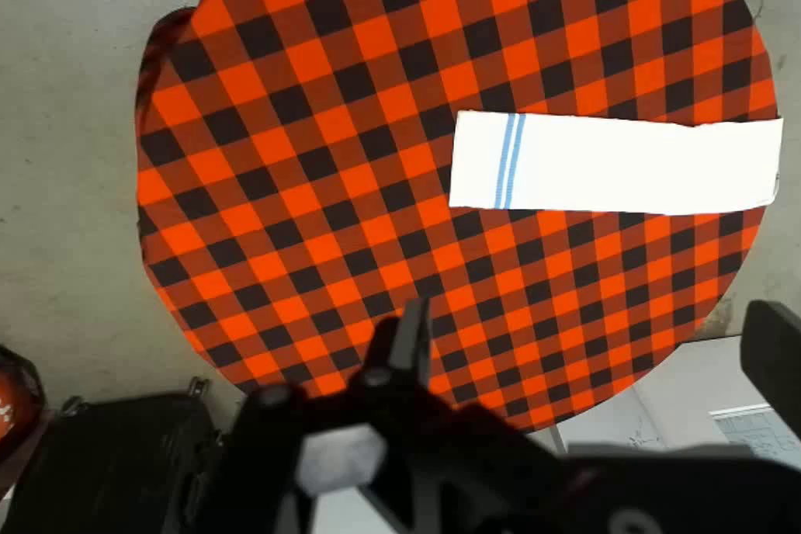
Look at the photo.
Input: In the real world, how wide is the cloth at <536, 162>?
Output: roughly 137 mm
